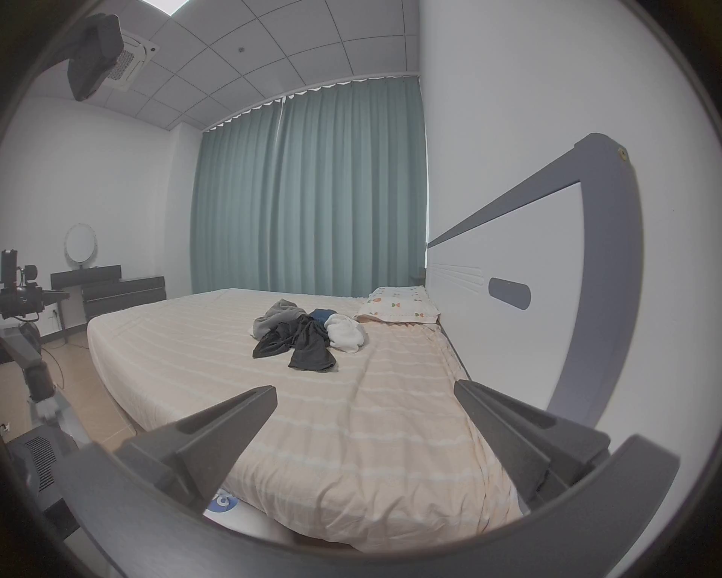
From the viewpoint, the point at x=230, y=298 is farther than the point at x=495, y=163 by approximately 107.7 cm.
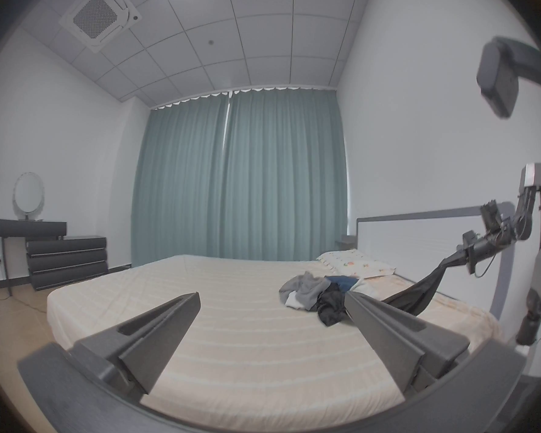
From the viewpoint, the point at x=332, y=142 is farther than the point at x=215, y=342 by approximately 156.7 cm.
